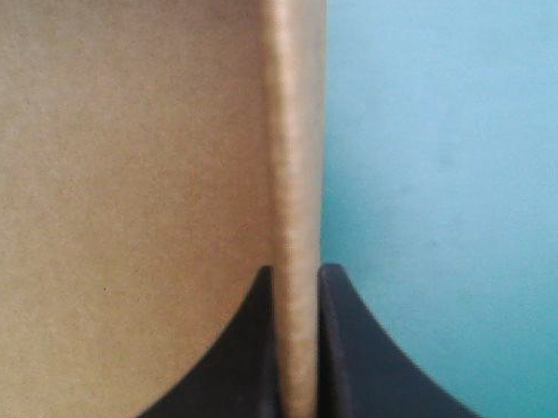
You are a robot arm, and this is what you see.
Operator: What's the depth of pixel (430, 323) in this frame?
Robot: 10.4 inches
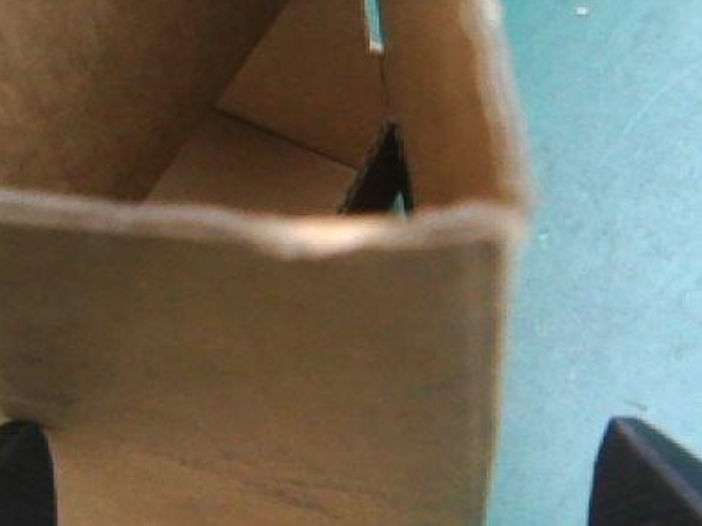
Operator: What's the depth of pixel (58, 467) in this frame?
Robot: 5.3 inches
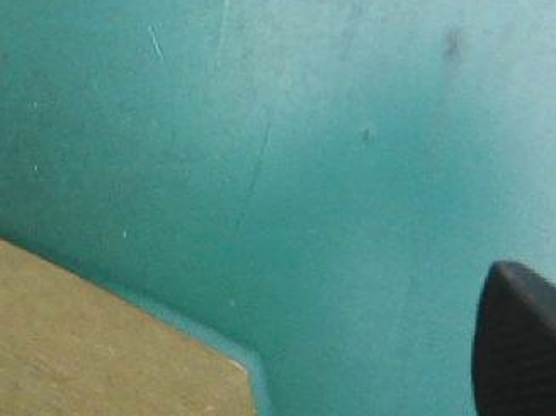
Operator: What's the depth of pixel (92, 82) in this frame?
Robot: 10.9 inches
